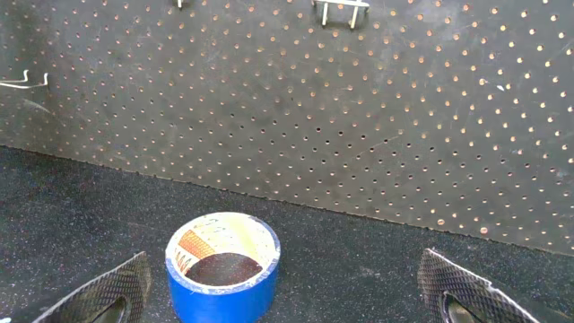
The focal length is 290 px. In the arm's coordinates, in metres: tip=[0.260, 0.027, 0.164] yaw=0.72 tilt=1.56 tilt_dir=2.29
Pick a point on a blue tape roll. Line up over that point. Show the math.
Blue tape roll: at (222, 267)
Going straight down, the gripper lands: below the picture
Offset right in the picture ≈ -0.044 m
Offset up in the picture ≈ 0.121 m
Picture right, in the arm's axes = (cos(yaw), sin(yaw)) = (cos(0.72), sin(0.72)) = (0.752, 0.659)
Picture up, in the arm's axes = (-sin(yaw), cos(yaw)) = (-0.659, 0.752)
Move = offset right × picture right + offset up × picture up = -0.044 × (0.752, 0.659) + 0.121 × (-0.659, 0.752) = (-0.113, 0.062) m
Target = tip + move = (0.260, 0.027) + (-0.113, 0.062) = (0.147, 0.089) m
Length of the move = √((-0.113)² + 0.062²) = 0.129 m
Lined up before the move (within 0.02 m)? 0.129 ≥ 0.02, so no
